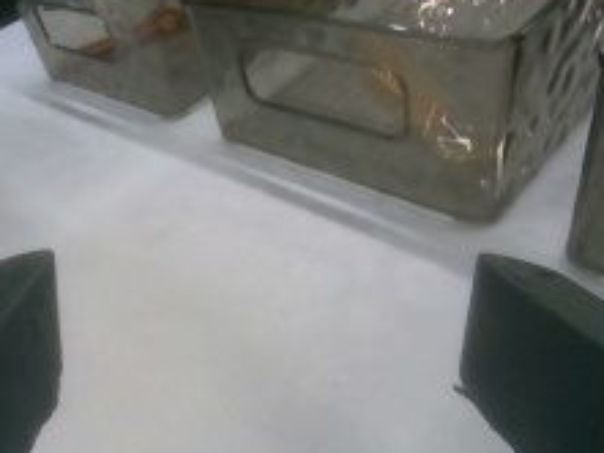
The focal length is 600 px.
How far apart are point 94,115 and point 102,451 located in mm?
237

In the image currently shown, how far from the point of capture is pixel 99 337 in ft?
0.737

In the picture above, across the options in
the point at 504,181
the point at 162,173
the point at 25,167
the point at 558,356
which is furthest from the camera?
the point at 25,167

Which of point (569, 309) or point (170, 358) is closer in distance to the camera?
point (569, 309)

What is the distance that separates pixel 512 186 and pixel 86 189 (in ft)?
0.664

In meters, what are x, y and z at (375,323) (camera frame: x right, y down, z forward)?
(0.025, 0.034, 0.215)

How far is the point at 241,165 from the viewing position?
11.75 inches

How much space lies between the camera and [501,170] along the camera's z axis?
228mm

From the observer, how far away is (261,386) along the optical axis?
201 millimetres

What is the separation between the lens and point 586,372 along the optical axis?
78 millimetres

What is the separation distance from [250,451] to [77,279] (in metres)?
0.117

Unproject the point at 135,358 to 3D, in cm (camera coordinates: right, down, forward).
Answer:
(-6.3, 5.0, 21.5)

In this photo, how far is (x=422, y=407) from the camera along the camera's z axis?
0.189m

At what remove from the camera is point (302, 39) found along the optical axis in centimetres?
23.6

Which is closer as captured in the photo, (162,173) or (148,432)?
(148,432)

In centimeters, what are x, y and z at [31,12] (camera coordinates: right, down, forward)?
(-17.7, -14.1, 37.0)

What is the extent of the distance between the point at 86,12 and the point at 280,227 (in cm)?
17.9

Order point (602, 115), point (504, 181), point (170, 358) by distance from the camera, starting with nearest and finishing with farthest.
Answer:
point (602, 115), point (170, 358), point (504, 181)

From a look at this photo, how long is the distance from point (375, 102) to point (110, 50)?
0.168 metres

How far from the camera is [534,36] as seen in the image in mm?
201

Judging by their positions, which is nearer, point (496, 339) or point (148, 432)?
point (496, 339)

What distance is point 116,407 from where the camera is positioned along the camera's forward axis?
0.199 m

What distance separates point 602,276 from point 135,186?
20.6 cm
